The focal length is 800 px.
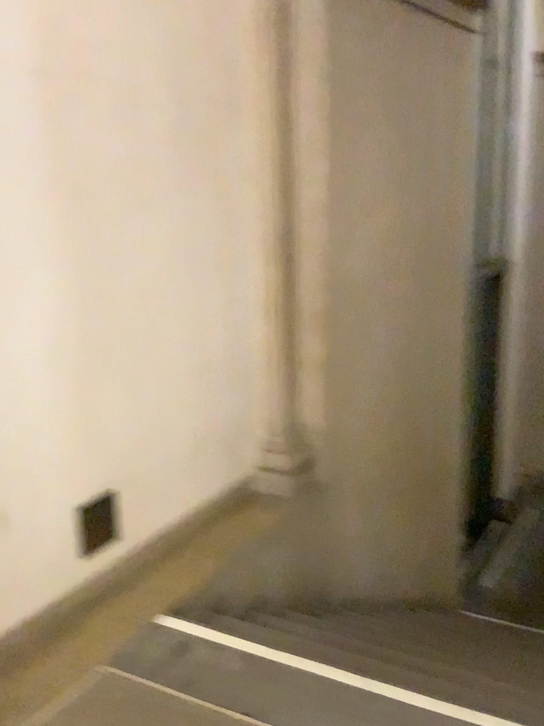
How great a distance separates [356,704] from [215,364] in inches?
63.6

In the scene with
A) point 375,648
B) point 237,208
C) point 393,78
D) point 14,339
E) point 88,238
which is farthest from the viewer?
point 393,78

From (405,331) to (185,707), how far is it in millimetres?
2705

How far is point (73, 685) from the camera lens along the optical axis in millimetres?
2436

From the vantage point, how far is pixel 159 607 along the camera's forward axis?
2.91 m

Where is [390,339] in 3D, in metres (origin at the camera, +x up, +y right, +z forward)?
(0.13, 0.66, 4.45)

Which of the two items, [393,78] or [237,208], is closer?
[237,208]

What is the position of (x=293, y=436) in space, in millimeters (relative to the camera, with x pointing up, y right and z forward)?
(-358, 105, 3900)

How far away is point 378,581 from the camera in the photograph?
444cm

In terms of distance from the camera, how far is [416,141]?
174 inches

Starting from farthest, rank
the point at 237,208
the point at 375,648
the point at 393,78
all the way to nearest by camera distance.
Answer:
the point at 393,78 → the point at 237,208 → the point at 375,648

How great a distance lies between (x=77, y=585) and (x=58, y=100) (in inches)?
65.8

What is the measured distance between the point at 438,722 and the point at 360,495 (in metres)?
2.04

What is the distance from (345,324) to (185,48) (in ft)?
4.86

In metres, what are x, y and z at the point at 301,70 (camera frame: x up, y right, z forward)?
(1.30, 0.13, 3.59)

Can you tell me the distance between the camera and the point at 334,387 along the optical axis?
3930 mm

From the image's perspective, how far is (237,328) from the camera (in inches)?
143

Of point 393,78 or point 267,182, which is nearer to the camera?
point 267,182

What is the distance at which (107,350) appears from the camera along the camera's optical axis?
9.44ft

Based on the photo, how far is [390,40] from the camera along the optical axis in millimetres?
4096

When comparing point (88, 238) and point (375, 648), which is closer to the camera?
point (88, 238)

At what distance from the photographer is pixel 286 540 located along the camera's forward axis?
367 cm

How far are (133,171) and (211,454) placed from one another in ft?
4.23
